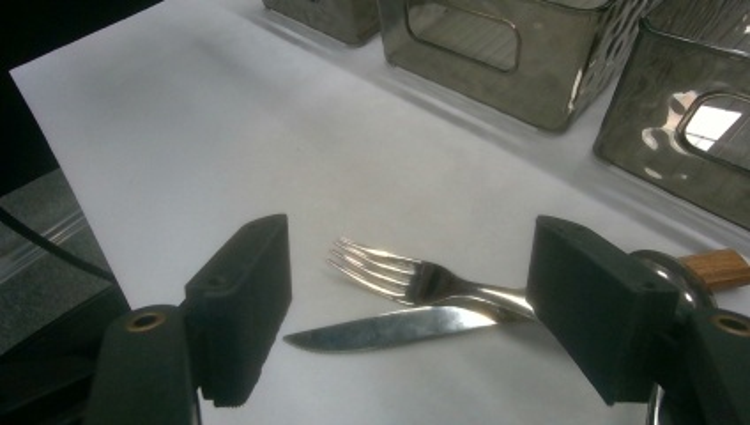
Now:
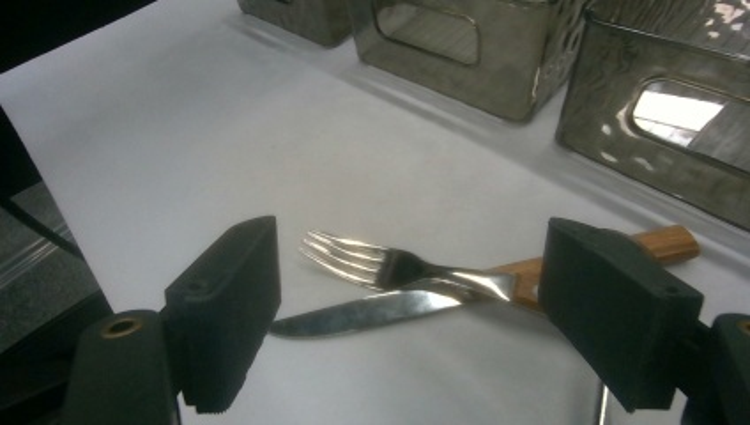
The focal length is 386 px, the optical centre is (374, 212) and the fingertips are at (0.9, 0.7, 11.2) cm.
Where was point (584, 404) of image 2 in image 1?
out of view
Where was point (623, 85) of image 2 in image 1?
[674, 99]
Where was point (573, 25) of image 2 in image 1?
[619, 33]
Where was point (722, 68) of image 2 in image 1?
out of view
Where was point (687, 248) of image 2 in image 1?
[740, 275]
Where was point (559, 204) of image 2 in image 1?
[598, 220]
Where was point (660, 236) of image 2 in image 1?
[710, 260]
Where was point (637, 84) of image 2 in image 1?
[693, 98]
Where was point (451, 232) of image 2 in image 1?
[483, 246]
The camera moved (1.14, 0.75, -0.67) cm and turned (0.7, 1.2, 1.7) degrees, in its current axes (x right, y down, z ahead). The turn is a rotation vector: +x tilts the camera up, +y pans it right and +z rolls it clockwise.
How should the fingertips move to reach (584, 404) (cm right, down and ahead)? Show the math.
In image 1: out of view, so can't triangulate
Depth by eye ~ 15.0 cm
Right of the camera ~ 8.3 cm
Down from the camera ~ 7.6 cm
Offset = (right, down, depth) - fingertips = (8.3, 7.6, 15.0) - (0.9, 0.7, 11.2) = (7.4, 6.9, 3.8) cm
Would closing now pinch that exact spot? no
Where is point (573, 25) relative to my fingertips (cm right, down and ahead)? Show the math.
In image 1: (619, 33)
Lens distortion: small
Without the rotation = (619, 33) rotated by (-0.7, -1.2, -1.7) degrees = (601, 34)
Shift in x = 601 - 573 = 28 px
Pixels from centre = 601 - 374 = 227 px
Depth = (focal length * move right - pixels from centre * move ahead) / shift = (386 * 1.14 - 227 * (-0.67)) / 28 = (440.04 - (-152.09)) / 28 = 592.13 / 28 = 21.1 cm
Right of the camera = (x - centre x) * depth / focal length = (573 - 374) * 21.1 / 386 = 10.9 cm
Down from the camera = (y - centre y) * depth / focal length = (25 - 212) * 21.1 / 386 = -10.2 cm
Offset = (right, down, depth) - fingertips = (10.9, -10.2, 21.1) - (0.9, 0.7, 11.2) = (10.0, -10.9, 9.9) cm
Would closing now pinch that exact spot? no
